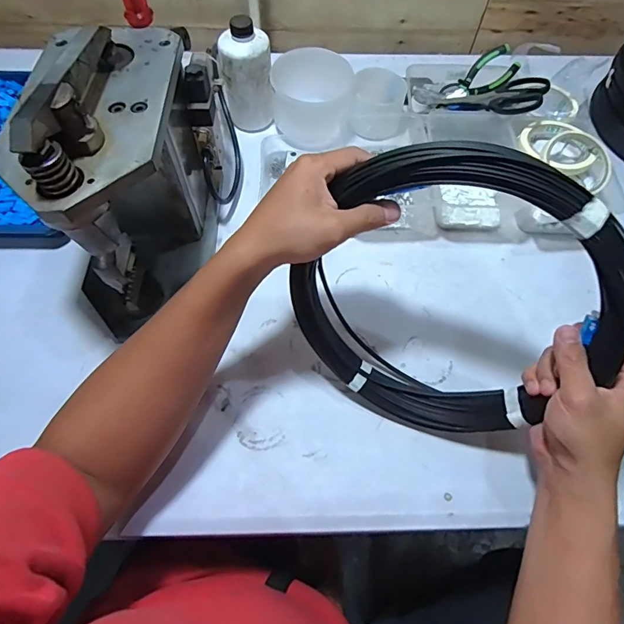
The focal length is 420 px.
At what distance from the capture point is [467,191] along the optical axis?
0.582 metres

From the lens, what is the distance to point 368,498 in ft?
1.442

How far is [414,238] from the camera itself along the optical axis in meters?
0.574

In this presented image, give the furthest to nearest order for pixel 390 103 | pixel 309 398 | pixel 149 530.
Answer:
pixel 390 103 > pixel 309 398 > pixel 149 530

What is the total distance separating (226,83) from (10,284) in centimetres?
38.2

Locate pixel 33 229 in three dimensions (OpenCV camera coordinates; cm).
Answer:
(-35.8, -11.0, 53.9)

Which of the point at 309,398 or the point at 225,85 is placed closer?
the point at 309,398

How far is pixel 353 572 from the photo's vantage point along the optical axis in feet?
3.443

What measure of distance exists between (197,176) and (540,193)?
0.426 meters

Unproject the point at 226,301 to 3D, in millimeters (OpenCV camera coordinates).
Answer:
(-68, -11, 343)

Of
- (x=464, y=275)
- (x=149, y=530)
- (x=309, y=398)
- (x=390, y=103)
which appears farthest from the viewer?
(x=390, y=103)

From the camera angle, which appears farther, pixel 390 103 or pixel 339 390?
pixel 390 103

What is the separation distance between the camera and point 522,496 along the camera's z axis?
1.422ft

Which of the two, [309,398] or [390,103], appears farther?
[390,103]

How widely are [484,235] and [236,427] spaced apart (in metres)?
0.403

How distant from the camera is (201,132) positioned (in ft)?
1.587

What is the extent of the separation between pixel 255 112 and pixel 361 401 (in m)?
0.453

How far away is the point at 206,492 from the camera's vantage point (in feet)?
1.441

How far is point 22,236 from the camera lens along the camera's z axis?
540mm

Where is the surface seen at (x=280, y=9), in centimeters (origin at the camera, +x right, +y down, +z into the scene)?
(-6.2, -59.9, 75.5)

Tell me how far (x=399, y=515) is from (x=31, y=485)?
1.013ft

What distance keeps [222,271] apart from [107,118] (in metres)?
0.183

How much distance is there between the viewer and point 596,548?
0.346 meters
